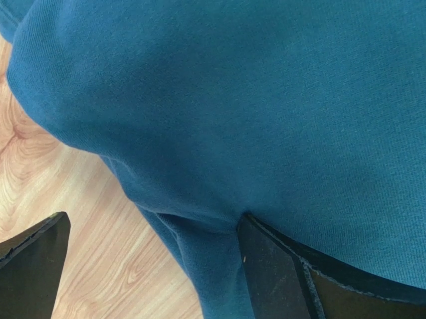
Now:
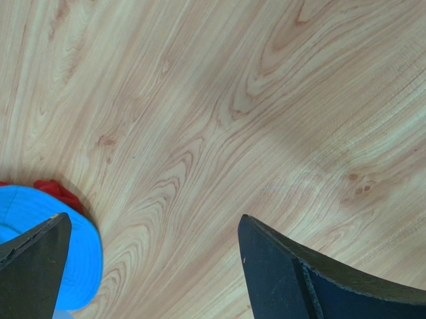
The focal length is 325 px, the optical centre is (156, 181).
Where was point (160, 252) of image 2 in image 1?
out of view
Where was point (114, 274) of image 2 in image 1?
out of view
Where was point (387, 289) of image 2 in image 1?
on the gripper
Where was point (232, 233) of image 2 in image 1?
out of view
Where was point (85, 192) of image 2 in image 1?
out of view
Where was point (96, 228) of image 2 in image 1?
out of view
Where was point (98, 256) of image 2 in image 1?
out of view
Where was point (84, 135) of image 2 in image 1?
out of view
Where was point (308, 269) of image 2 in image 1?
on the gripper
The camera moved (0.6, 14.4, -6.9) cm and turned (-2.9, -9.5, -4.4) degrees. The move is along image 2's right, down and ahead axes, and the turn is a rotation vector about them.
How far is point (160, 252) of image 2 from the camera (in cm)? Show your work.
Match in image 1: out of view, so can't triangulate
Depth ≈ 34.4 cm
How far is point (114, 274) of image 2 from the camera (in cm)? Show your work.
Match in image 1: out of view, so can't triangulate
Depth ≈ 39.8 cm
